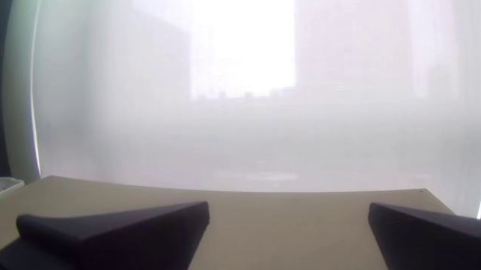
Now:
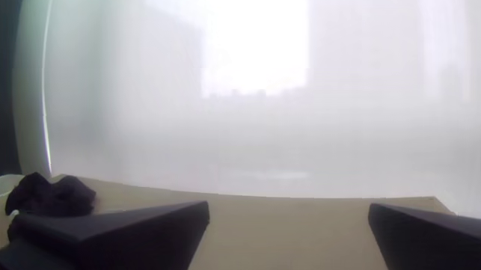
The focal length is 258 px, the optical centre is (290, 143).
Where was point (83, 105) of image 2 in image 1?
[72, 106]
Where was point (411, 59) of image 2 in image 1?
[399, 56]
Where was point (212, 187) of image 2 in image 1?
[204, 185]
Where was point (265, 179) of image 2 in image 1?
[254, 178]
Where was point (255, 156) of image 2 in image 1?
[244, 155]
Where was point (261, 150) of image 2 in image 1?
[250, 149]
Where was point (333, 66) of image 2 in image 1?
[321, 64]
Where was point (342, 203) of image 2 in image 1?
[333, 200]
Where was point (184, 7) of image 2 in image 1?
[173, 7]
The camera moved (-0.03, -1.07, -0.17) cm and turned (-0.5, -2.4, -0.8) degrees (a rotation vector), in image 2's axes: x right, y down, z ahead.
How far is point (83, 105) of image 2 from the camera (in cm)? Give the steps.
In image 1: (72, 106)
Lens distortion: too large to triangulate
Estimated depth: about 74.8 cm
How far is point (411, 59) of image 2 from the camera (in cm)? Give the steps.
In image 1: (399, 56)
Lens distortion: too large to triangulate
Estimated depth: about 59.7 cm
